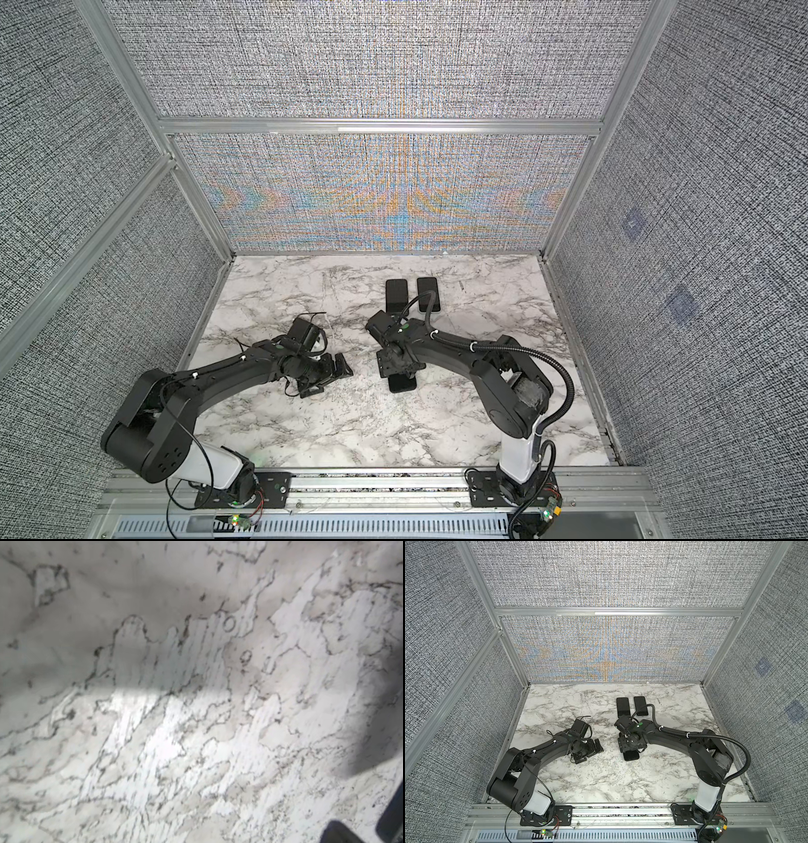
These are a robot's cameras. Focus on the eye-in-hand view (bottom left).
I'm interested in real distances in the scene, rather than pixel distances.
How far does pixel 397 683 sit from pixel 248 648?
120 mm

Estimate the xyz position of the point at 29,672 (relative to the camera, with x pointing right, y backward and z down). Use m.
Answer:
(-0.043, -0.079, -0.005)

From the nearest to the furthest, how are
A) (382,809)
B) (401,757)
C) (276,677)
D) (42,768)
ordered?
1. (42,768)
2. (276,677)
3. (401,757)
4. (382,809)

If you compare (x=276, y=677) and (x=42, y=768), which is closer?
(x=42, y=768)

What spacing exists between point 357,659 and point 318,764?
56mm

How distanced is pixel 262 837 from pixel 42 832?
121mm

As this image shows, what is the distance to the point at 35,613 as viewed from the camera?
0.074 m

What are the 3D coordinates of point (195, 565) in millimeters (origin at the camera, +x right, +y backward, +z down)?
(-2, -94, -34)

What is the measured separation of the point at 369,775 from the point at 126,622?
0.661 feet

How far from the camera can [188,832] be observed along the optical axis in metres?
0.150

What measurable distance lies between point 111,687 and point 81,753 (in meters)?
0.022

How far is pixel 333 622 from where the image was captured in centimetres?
14.4

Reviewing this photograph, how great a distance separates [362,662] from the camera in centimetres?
17.1

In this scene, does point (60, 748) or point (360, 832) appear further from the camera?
point (360, 832)

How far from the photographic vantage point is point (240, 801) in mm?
162

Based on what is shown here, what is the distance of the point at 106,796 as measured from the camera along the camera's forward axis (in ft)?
0.372

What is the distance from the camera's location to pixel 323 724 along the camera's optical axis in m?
0.175

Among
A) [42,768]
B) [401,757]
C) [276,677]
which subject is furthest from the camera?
[401,757]

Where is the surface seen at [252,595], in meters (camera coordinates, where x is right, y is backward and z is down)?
(0.016, -0.112, -0.030)

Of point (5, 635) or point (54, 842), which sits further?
point (54, 842)

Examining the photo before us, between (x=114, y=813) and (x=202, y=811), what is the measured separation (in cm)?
4.3

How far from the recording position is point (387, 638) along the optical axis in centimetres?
17.5

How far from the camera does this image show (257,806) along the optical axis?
173 mm
